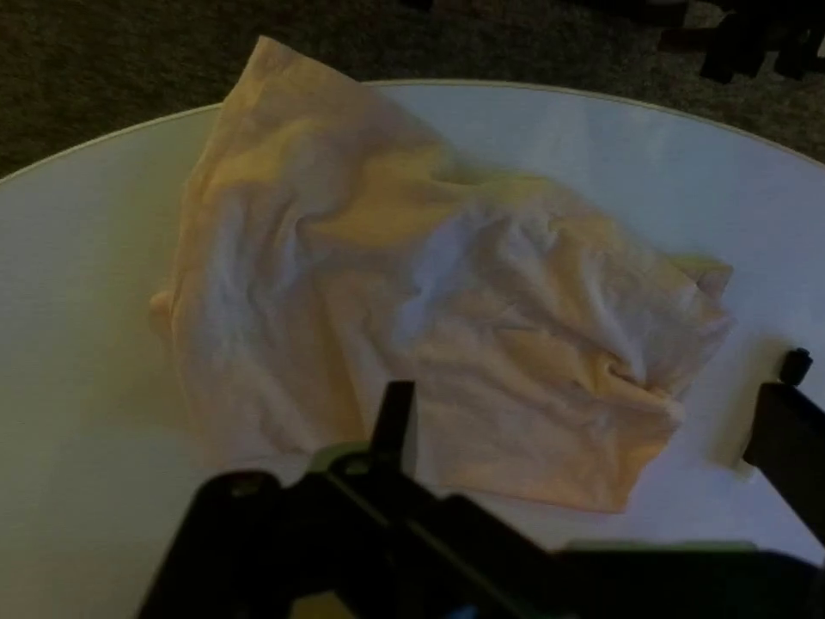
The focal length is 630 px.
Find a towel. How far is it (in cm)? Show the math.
Pixel: (386, 260)
Edge pixels: (180, 218), (652, 457)
Size in pixels = √((652 - 180)² + (457 - 218)²) = 529 px
True size ≈ 40.1 cm
Depth = focal length · true size / size in pixels = 630 · 40.1 / 529 = 47.8 cm
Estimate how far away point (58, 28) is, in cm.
107.8
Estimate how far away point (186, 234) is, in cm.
43.3
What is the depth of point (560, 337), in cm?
47.8
